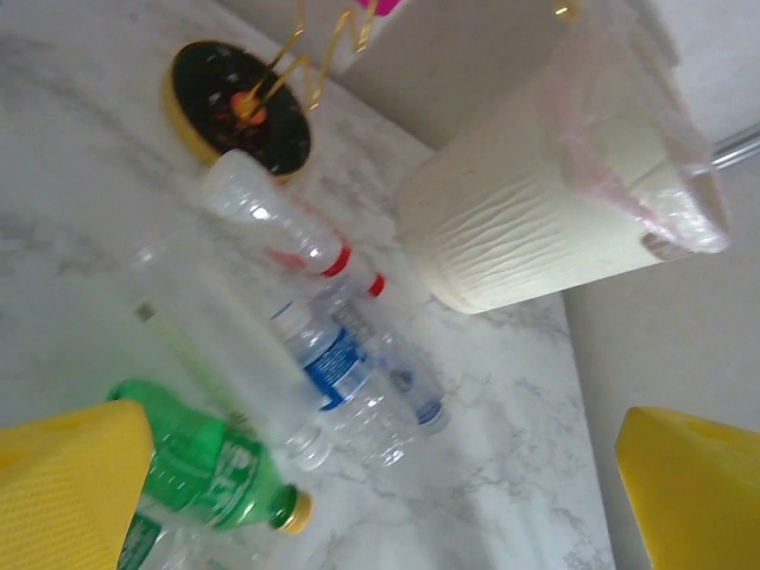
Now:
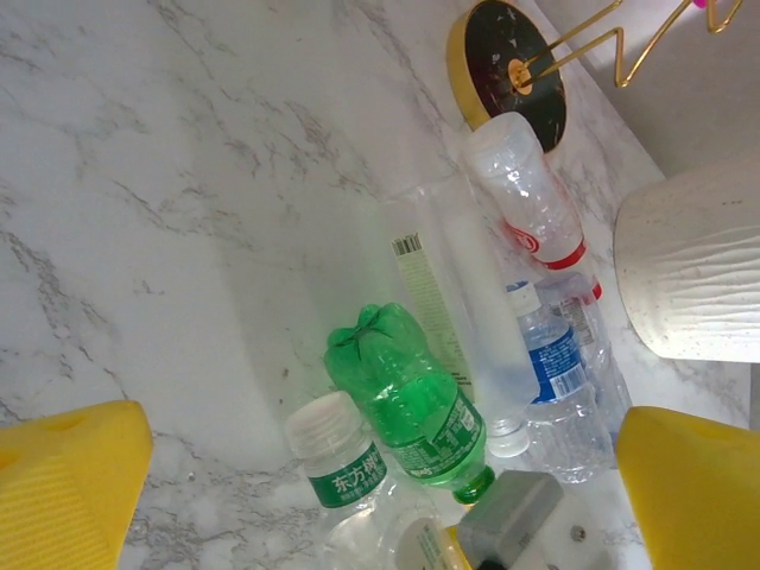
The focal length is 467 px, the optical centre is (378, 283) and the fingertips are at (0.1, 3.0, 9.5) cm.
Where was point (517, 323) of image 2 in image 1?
[284, 347]
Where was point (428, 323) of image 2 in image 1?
[192, 375]
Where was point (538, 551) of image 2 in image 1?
out of view
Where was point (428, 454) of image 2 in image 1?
[207, 505]
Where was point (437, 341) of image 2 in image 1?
[206, 390]
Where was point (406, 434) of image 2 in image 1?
[178, 496]
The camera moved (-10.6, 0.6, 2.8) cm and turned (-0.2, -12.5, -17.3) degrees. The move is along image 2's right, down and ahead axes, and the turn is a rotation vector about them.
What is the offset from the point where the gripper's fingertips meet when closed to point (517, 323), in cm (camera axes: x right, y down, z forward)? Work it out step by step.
Match in image 1: (284, 347)
Lens distortion: small
Without the rotation = (284, 347) rotated by (0.2, 12.5, 17.3) degrees = (372, 329)
Parallax in x = 372 − 517 = -145 px
Pixels from centre = 372 − 378 = -6 px
Depth = (focal length × move right − pixels from centre × move ahead) / parallax = (467 × (-10.6) − (-6) × 2.8) / (-145) = (-4950.2 − (-16.8)) / (-145) = -4933.4 / (-145) = 34.0 cm
Right of the camera = (x − centre x) × depth / focal length = (517 − 378) × 34.0 / 467 = 10.1 cm
Down from the camera = (y − centre y) × depth / focal length = (323 − 283) × 34.0 / 467 = 2.9 cm
From the fingertips = (right, down, depth) − fingertips = (10.1, 2.9, 34.0) − (0.1, 3.0, 9.5) = (10.0, -0.1, 24.5) cm
Between the fingers? no
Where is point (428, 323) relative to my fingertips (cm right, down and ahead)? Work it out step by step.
Match in image 1: (192, 375)
Lens distortion: small
Without the rotation = (192, 375) rotated by (0.2, 12.5, 17.3) degrees = (284, 327)
Parallax in x = 284 − 428 = -144 px
Pixels from centre = 284 − 378 = -94 px
Depth = (focal length × move right − pixels from centre × move ahead) / parallax = (467 × (-10.6) − (-94) × 2.8) / (-144) = (-4950.2 − (-263.2)) / (-144) = -4687 / (-144) = 32.5 cm
Right of the camera = (x − centre x) × depth / focal length = (428 − 378) × 32.5 / 467 = 3.5 cm
Down from the camera = (y − centre y) × depth / focal length = (323 − 283) × 32.5 / 467 = 2.8 cm
From the fingertips = (right, down, depth) − fingertips = (3.5, 2.8, 32.5) − (0.1, 3.0, 9.5) = (3.4, -0.2, 23.0) cm
Between the fingers? no
